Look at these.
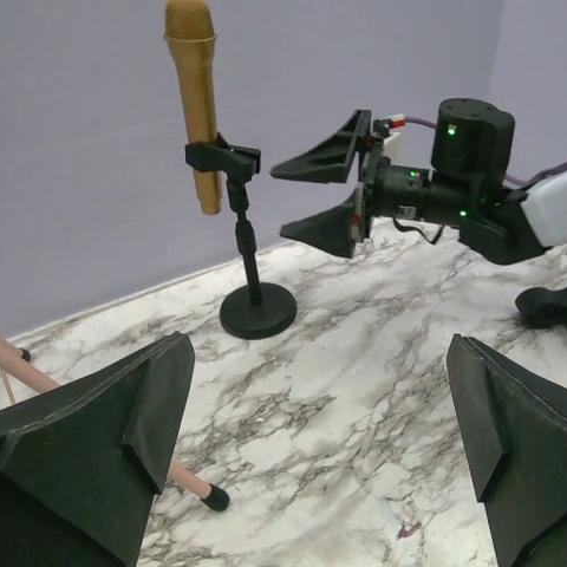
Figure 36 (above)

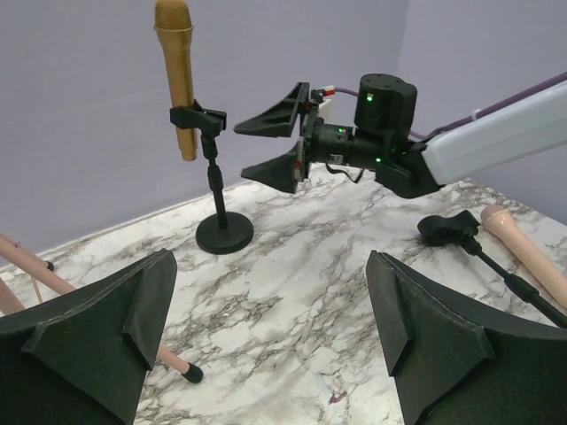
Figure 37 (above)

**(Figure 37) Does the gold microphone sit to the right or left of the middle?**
Left.

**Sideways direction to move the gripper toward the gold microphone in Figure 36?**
Left.

